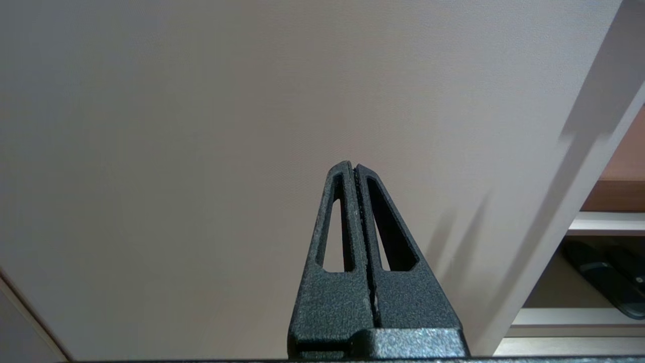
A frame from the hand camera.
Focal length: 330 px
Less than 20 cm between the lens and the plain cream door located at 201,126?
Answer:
Nope
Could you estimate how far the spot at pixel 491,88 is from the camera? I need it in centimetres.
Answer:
Approx. 40.6 cm
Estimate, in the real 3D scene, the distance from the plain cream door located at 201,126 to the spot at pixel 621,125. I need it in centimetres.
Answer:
Approx. 56.6 cm
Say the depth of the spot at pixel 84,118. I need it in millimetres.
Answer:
Approx. 408 mm
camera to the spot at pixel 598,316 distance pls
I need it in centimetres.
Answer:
Approx. 92.9 cm
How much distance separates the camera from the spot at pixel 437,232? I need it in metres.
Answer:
Approx. 0.542 m
